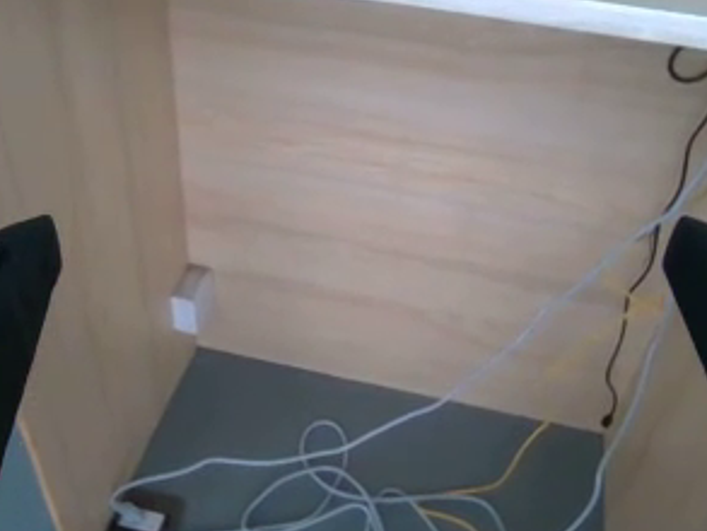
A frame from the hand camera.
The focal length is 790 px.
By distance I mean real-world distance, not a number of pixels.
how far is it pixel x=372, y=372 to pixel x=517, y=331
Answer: approx 10.3 in
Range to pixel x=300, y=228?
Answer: 45.3 in or so.
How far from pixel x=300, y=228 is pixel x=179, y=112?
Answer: Approximately 9.4 in.
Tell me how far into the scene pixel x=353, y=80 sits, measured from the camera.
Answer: Somewhere near 38.6 in.
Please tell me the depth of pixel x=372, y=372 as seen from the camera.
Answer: It's roughly 52.5 in from the lens.
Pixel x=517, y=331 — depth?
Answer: Close to 47.6 in.
